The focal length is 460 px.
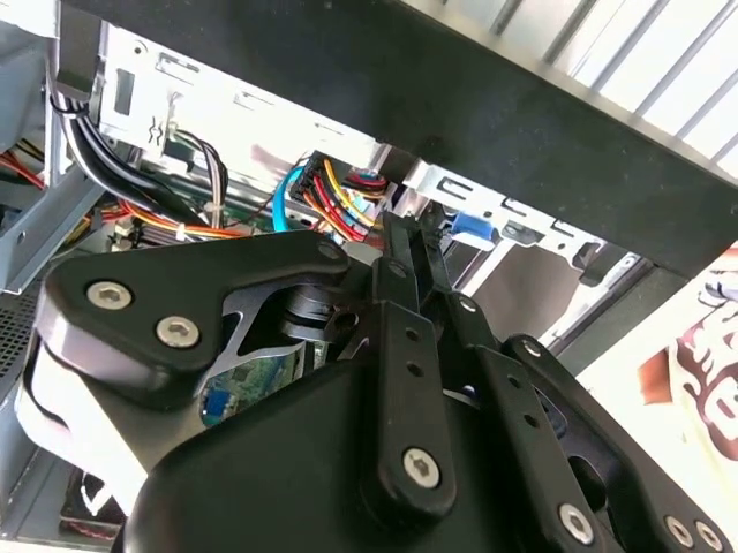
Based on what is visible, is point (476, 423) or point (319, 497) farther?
point (476, 423)

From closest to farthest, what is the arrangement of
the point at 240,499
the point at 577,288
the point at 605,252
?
the point at 240,499, the point at 605,252, the point at 577,288

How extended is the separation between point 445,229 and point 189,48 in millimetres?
109

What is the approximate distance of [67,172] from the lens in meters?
0.224

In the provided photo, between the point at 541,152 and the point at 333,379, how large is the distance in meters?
0.102

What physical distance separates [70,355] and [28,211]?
0.173 meters

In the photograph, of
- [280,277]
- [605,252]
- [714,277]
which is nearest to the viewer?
[280,277]

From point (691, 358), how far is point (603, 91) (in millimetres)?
500

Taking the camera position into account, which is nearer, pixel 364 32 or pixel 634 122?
pixel 364 32

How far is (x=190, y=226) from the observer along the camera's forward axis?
241mm

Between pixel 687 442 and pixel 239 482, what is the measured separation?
732mm

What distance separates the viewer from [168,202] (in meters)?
0.243

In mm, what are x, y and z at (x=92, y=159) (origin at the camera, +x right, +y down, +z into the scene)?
(-115, -48, 189)

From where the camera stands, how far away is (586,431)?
98 mm

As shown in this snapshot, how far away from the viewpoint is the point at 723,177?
0.490ft

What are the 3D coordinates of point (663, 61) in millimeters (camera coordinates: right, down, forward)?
(190, -137, 289)

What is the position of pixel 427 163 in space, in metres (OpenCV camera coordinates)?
(0.019, -0.035, 0.145)

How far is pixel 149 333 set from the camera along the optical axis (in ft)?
0.225

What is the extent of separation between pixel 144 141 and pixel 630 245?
246 mm

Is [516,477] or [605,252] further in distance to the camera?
[605,252]

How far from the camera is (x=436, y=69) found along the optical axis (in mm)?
125

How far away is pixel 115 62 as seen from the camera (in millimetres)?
126

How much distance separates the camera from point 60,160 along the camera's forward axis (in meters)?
0.212
